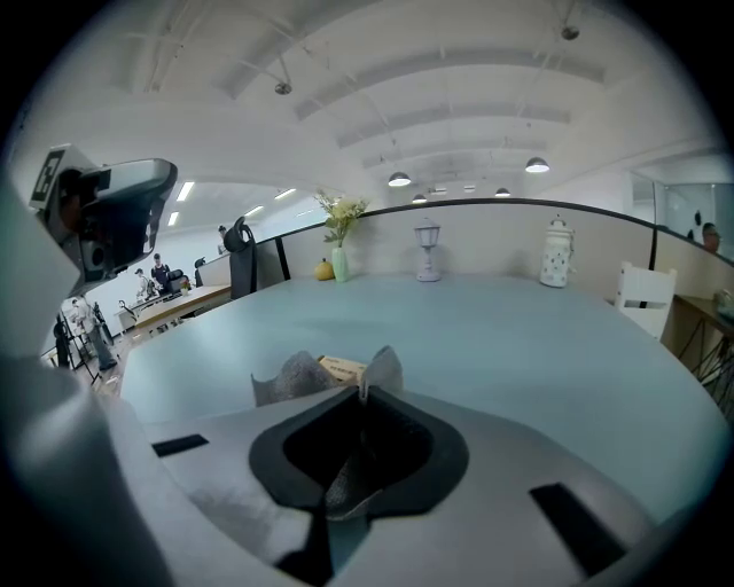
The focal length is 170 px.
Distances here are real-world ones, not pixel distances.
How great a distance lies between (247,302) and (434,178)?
6475 mm

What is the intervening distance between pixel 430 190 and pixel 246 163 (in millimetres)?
5359

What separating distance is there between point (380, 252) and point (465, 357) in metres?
0.550

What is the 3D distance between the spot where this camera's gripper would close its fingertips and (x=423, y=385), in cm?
9.5

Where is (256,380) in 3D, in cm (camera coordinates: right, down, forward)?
(-14.4, 10.5, 19.0)

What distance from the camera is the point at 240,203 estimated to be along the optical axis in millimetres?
3880

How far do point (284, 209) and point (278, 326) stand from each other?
19.508 feet

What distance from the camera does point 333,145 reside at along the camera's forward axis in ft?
10.510

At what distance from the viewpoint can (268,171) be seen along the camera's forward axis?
7.107 ft

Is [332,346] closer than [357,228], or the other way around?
[332,346]

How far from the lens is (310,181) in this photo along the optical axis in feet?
9.668

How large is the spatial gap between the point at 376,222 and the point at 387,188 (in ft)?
20.546

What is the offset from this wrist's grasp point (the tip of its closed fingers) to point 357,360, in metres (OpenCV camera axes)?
(-0.006, 0.027, 0.111)

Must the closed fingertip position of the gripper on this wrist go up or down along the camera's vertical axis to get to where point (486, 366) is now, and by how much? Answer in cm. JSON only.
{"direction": "down", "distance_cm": 2.5}

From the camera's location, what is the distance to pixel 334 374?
0.538 feet

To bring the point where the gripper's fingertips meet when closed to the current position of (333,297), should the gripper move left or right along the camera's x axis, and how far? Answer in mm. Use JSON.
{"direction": "left", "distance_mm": 89}

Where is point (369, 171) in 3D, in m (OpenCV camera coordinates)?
(0.076, -3.978, 4.647)

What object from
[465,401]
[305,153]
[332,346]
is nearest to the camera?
[465,401]

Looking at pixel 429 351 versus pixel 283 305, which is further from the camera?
pixel 283 305

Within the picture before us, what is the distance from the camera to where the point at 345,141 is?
128.91 inches

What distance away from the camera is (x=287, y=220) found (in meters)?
4.989

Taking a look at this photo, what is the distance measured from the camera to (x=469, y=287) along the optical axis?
42.4 cm

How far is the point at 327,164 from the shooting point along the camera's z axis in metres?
3.226

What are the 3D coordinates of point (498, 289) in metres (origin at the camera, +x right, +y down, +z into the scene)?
(0.335, -0.026, 0.381)

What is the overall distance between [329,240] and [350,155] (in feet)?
15.886

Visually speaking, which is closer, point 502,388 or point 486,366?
point 502,388

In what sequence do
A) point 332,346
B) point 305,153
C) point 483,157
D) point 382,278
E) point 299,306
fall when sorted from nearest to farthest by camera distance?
point 332,346 → point 299,306 → point 382,278 → point 305,153 → point 483,157
